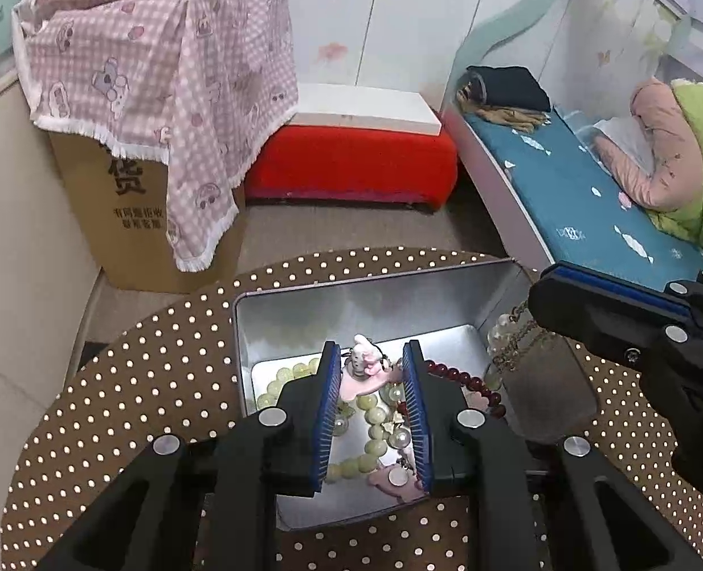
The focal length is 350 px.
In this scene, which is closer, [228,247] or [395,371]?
[395,371]

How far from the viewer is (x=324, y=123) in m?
1.08

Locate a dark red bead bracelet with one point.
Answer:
(475,382)

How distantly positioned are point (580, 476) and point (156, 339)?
215 millimetres

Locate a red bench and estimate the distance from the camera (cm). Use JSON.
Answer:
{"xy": [350, 160], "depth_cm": 115.4}

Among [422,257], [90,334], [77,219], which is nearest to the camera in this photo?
[422,257]

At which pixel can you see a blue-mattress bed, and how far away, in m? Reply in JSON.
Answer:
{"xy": [571, 188], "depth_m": 0.923}

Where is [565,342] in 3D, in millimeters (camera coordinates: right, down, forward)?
(100, 28, 143)

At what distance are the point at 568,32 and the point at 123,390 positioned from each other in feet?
5.81

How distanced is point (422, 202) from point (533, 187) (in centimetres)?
51.7

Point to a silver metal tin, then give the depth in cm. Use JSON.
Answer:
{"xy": [315, 315], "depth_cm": 16.2}

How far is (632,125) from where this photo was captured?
0.96m

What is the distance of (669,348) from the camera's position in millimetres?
60

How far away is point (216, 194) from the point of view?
0.67 metres

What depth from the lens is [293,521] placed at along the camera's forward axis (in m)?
0.14

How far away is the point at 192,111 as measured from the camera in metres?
0.52

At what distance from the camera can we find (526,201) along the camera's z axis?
85.7 cm

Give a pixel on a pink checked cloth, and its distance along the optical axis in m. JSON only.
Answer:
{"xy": [155, 70], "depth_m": 0.463}

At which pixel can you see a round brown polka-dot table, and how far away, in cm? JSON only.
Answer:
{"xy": [133, 394], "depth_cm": 16.7}

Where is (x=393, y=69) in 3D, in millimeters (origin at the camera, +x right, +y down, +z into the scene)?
(160, -860, 1216)

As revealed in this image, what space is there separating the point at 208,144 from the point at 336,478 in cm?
62.0

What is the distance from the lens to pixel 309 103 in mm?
1083

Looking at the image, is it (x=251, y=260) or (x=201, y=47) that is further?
(x=251, y=260)
